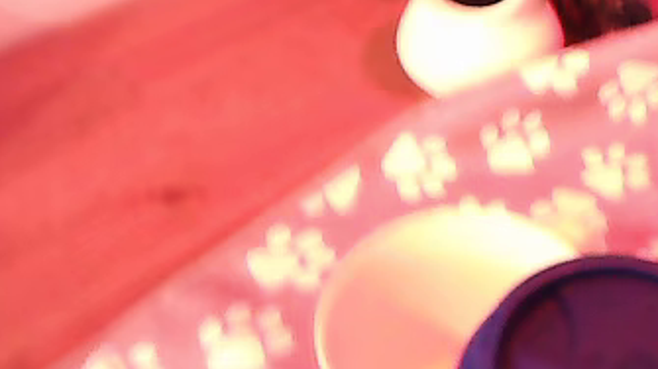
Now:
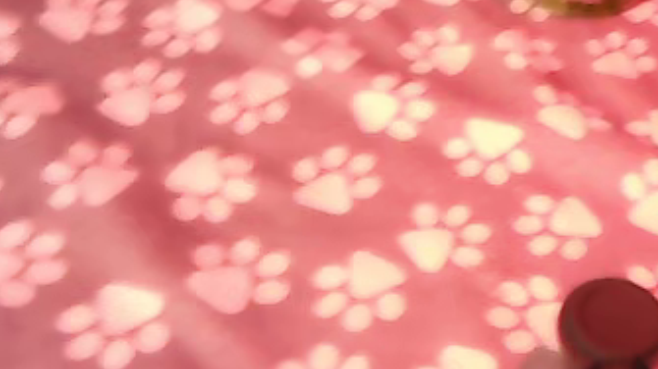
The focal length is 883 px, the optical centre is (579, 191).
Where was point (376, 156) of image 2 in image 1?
out of view
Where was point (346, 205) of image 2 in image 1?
out of view
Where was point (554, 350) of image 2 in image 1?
out of view
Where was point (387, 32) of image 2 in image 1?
out of view
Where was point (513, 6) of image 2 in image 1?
out of view
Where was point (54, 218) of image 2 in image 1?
out of view
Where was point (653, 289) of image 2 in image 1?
out of view
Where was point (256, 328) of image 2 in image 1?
out of view
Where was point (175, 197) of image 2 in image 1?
out of view
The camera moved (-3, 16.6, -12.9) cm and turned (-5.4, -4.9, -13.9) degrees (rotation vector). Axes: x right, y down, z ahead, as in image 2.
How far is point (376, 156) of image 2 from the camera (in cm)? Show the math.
Same point in image 1: out of view, so can't triangulate
Estimated depth ≈ 35.4 cm
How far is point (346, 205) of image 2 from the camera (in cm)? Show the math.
Same point in image 1: out of view, so can't triangulate
Estimated depth ≈ 33.8 cm
